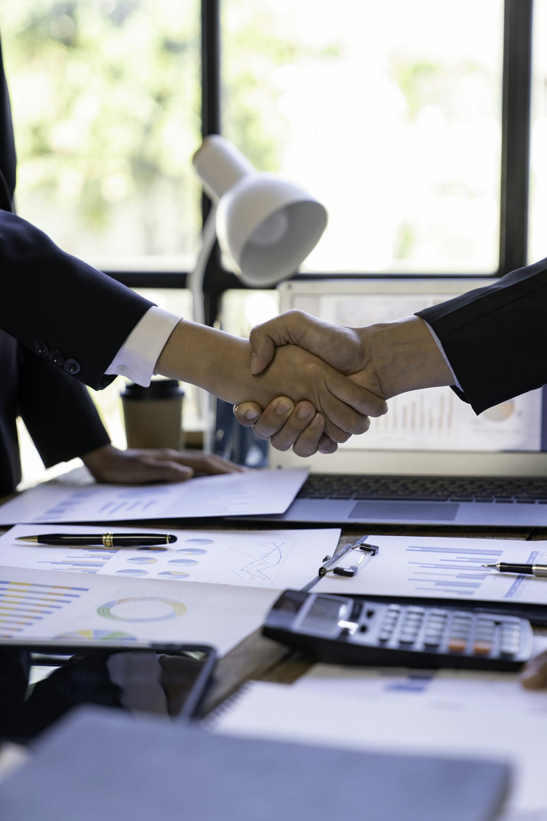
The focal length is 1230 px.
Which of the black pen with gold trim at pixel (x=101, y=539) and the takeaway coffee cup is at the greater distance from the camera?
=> The farther one is the takeaway coffee cup.
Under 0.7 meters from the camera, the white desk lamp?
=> no
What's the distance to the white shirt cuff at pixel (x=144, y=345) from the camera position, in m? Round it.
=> Roughly 1.2 meters from the viewpoint.
